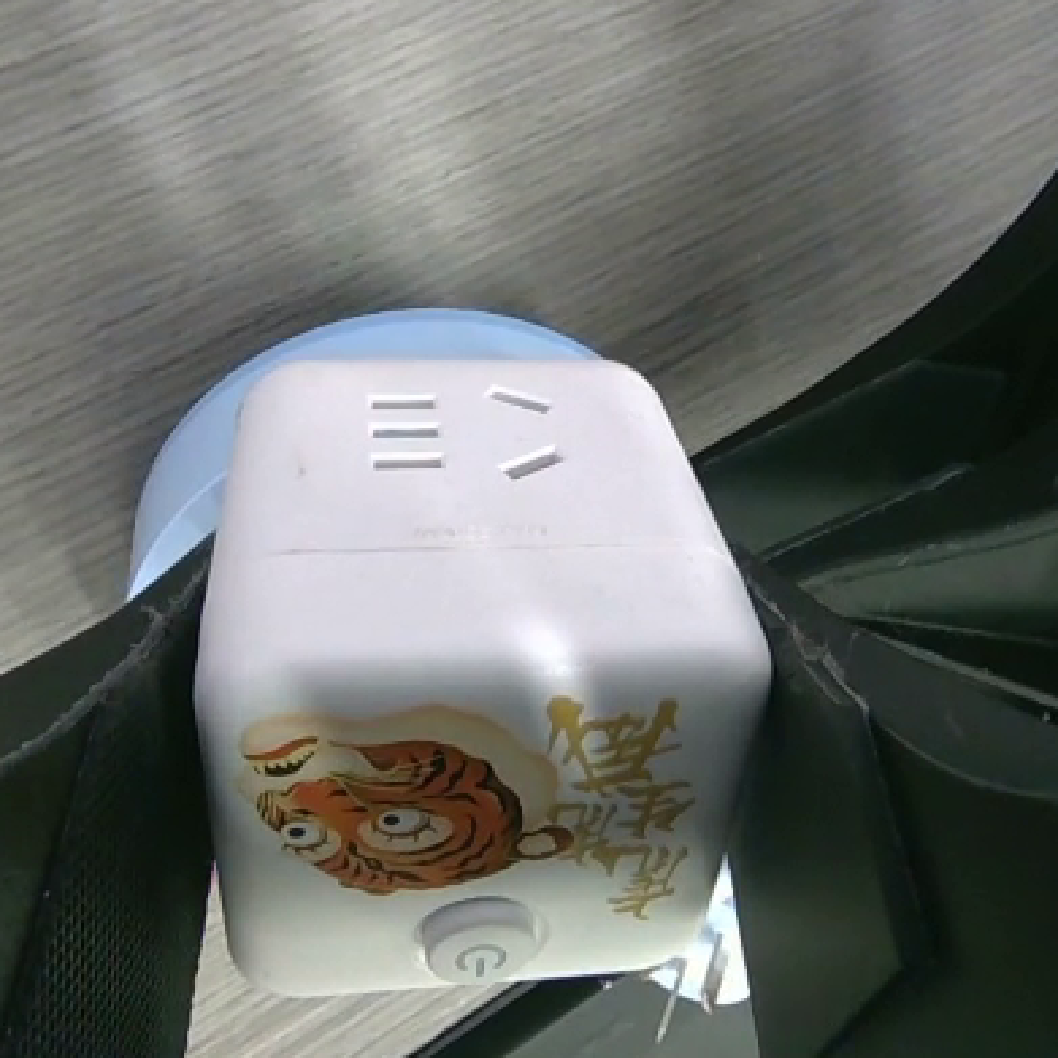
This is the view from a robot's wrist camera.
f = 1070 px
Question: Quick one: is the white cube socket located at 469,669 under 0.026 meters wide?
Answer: No

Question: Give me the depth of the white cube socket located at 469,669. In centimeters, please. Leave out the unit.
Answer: 9.6

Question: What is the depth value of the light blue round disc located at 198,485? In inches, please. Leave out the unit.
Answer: 6.6

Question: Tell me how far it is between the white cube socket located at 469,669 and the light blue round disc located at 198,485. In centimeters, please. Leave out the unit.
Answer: 8.6

